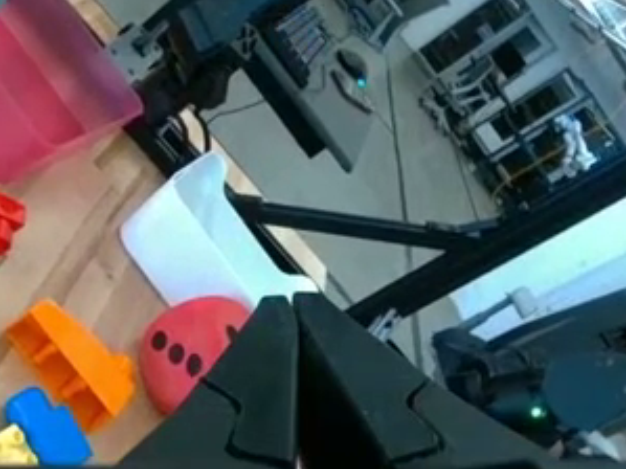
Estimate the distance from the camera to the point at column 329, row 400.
About 0.08 m
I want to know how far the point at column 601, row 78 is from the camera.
About 4.93 m
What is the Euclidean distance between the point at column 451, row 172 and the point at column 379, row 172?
About 0.94 m
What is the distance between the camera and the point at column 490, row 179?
About 5.30 m
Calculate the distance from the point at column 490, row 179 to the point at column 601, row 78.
About 1.01 m
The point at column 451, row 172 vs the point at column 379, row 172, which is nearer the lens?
The point at column 379, row 172
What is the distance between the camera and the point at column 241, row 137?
About 3.05 m
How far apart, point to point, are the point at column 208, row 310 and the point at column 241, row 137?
About 2.57 m
